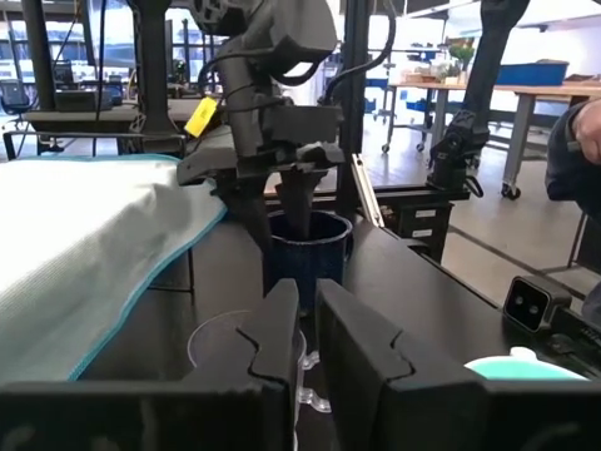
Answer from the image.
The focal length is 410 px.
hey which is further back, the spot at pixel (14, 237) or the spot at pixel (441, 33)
Between the spot at pixel (14, 237) and the spot at pixel (441, 33), the one lying at greater depth is the spot at pixel (441, 33).

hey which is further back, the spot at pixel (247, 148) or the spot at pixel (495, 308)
Between the spot at pixel (247, 148) and the spot at pixel (495, 308), the one lying at greater depth is the spot at pixel (495, 308).

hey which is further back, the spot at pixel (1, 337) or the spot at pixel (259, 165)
Between the spot at pixel (1, 337) and the spot at pixel (259, 165), the one lying at greater depth is the spot at pixel (259, 165).

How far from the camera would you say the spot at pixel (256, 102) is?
Measured from the camera, the spot at pixel (256, 102) is 37.0 centimetres away.

